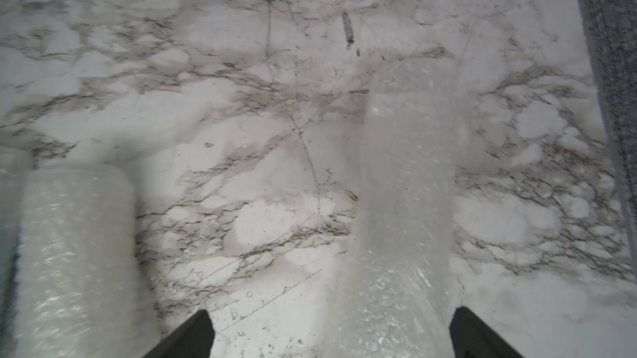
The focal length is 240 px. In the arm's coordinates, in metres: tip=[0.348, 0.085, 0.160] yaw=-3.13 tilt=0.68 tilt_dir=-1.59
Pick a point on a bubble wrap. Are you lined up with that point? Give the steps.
Bubble wrap: pixel (85, 324)
Spot straight below the gripper: (325, 279)
Offset right in the image ≈ -0.177 m
Offset up in the image ≈ -0.025 m
Image right, in the arm's axes = (cos(yaw), sin(yaw)) = (cos(-3.13), sin(-3.13)) = (-1.000, -0.012)
Image up, in the arm's axes = (-sin(yaw), cos(yaw)) = (0.012, -1.000)
Move = offset right × image right + offset up × image up = -0.177 × (-1.000, -0.012) + (-0.025) × (0.012, -1.000) = (0.177, 0.027) m
Goal = tip + move = (0.348, 0.085) + (0.177, 0.027) = (0.525, 0.112) m
Distance to move = √(0.177² + 0.027²) = 0.179 m
Lined up (within 0.02 m)? 0.179 ≥ 0.02, so no
